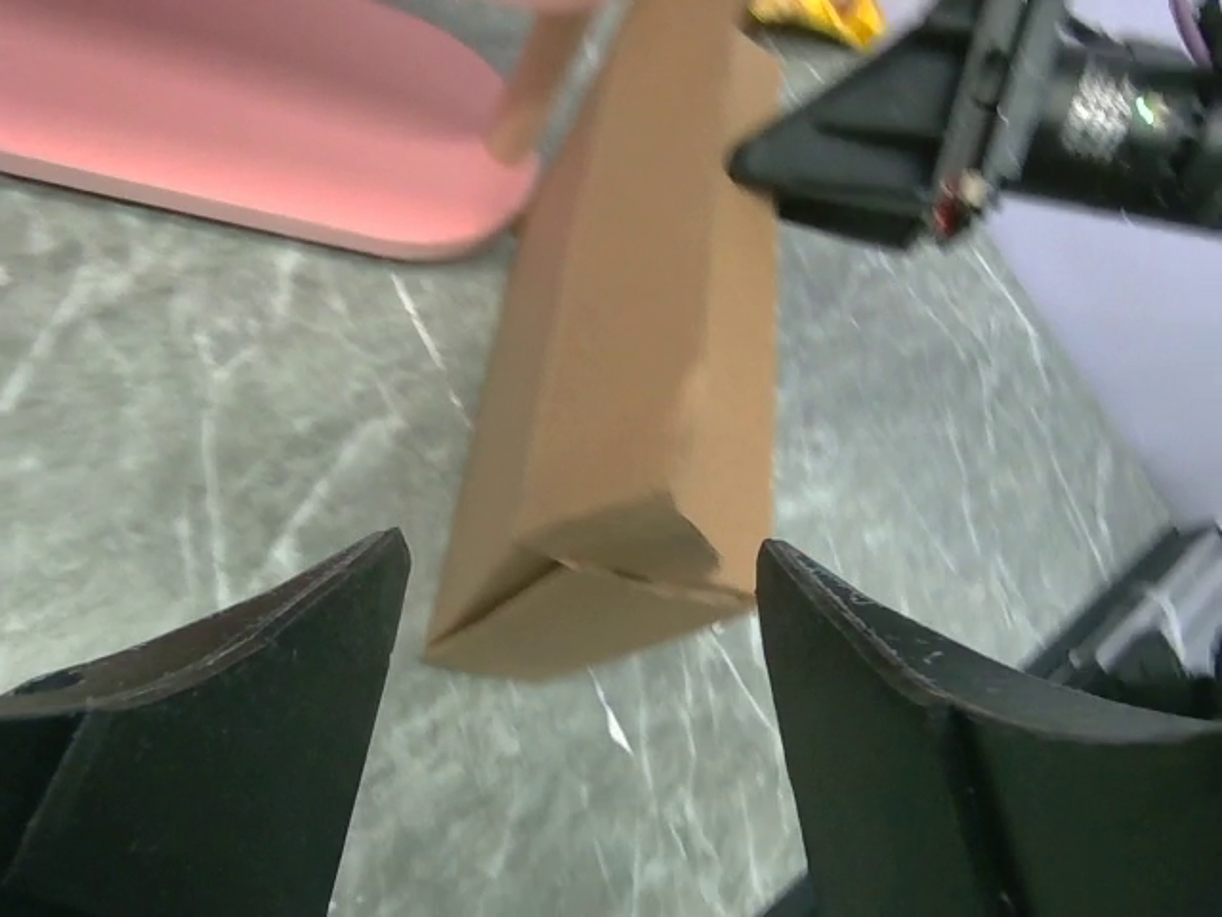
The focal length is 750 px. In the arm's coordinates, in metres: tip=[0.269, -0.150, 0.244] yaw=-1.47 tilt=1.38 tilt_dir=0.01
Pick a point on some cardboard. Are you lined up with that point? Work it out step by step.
Cardboard: at (613, 520)
Where the gripper would land if it went straight down: (379, 714)
Offset right in the picture ≈ 0.026 m
Offset up in the picture ≈ 0.027 m
Picture right, in the arm's axes = (cos(yaw), sin(yaw)) = (cos(-1.47), sin(-1.47)) = (0.101, -0.995)
Picture up, in the arm's axes = (-sin(yaw), cos(yaw)) = (0.995, 0.101)
Move = offset right × picture right + offset up × picture up = 0.026 × (0.101, -0.995) + 0.027 × (0.995, 0.101) = (0.029, -0.023) m
Target = tip + move = (0.269, -0.150) + (0.029, -0.023) = (0.298, -0.173) m
Distance to move = √(0.029² + (-0.023)²) = 0.037 m
Lined up (within 0.02 m)? 0.037 ≥ 0.02, so no
